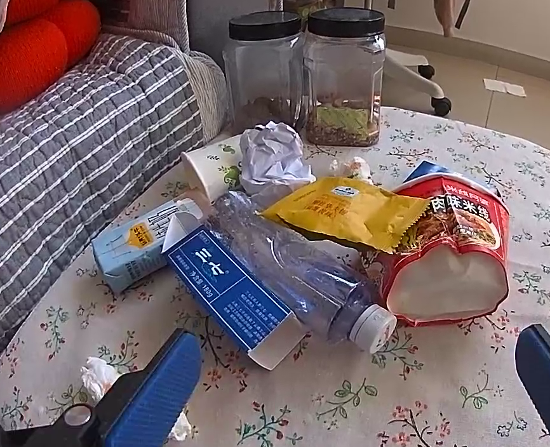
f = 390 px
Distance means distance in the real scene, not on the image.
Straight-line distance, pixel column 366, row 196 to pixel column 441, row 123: 29.2 cm.
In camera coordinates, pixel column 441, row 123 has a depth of 50.3 cm.
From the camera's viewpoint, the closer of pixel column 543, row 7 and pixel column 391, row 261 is pixel column 391, row 261.
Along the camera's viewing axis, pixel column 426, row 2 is 149.7 cm out.
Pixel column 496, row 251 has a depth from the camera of 23.0 cm.
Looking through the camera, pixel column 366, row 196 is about 29.2 cm away.
